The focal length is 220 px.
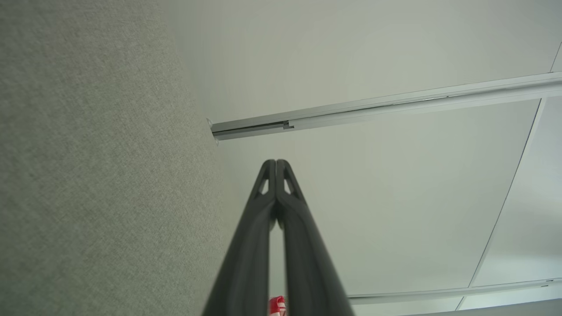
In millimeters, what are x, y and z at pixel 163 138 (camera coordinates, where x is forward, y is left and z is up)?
(251, 137, 16)

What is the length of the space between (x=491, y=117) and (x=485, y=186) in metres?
0.27

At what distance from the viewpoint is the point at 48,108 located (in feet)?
0.45

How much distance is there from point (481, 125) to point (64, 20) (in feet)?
3.07

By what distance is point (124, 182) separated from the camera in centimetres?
18.9

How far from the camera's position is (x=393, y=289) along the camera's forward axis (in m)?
1.07

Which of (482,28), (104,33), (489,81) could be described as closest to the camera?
(104,33)

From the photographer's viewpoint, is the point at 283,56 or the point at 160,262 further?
the point at 283,56

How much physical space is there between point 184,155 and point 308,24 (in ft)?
1.53

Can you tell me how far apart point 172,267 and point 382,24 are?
659 millimetres

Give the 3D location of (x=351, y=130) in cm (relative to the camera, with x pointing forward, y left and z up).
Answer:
(68.3, -23.1, 6.8)

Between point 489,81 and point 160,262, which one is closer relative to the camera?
point 160,262

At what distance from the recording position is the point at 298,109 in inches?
25.77

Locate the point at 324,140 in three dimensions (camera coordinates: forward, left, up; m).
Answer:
(0.705, -0.147, 0.038)

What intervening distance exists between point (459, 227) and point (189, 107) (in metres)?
1.08

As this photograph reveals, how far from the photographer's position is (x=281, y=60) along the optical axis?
59.1 centimetres

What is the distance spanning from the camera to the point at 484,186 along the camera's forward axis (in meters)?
0.74

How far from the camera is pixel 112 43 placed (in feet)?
0.65

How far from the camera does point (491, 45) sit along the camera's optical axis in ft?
1.73

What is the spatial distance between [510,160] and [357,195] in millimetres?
523

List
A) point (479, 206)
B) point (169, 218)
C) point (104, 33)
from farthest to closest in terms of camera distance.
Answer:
point (479, 206) → point (169, 218) → point (104, 33)

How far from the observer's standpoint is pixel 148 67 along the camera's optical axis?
9.66 inches

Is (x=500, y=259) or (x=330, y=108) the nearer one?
(x=330, y=108)
